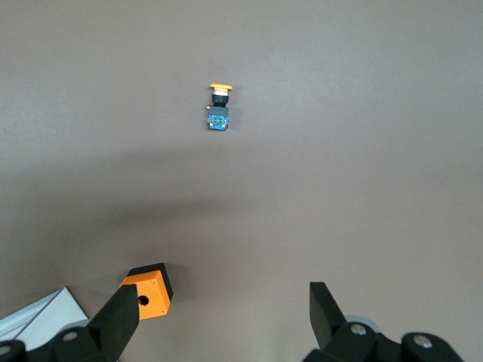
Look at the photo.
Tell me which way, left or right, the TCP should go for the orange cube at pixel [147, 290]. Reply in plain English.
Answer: Pretty sure it's left.
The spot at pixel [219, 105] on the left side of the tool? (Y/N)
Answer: Y.
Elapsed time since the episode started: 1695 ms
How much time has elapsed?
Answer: 1695 ms have elapsed since the episode started.
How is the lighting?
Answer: Dim and soft, with faint shadows
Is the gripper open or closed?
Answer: Open
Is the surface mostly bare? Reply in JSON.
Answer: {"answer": "yes"}
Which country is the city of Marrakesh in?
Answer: Morocco
